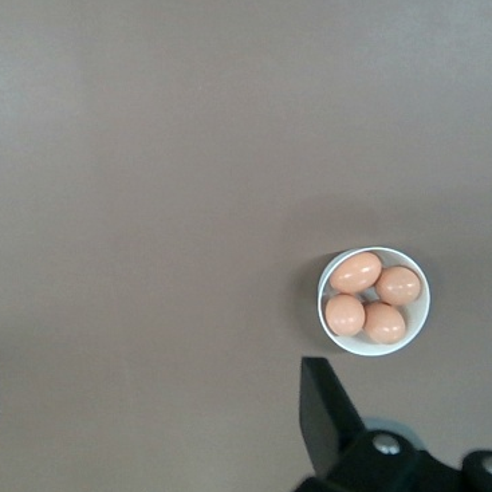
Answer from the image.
Is the bowl at pixel 414,311 more or less of a hazard to an arm working on the right side of the view than to one on the left?
Answer:
more
Which side of the brown egg at pixel 358,271 do I nudge, right or left, so it ends up closer to the middle of the image?
Answer:
right
To move the brown egg at pixel 358,271 away from the middle of the image, do I slide it left or right?
Answer:
right
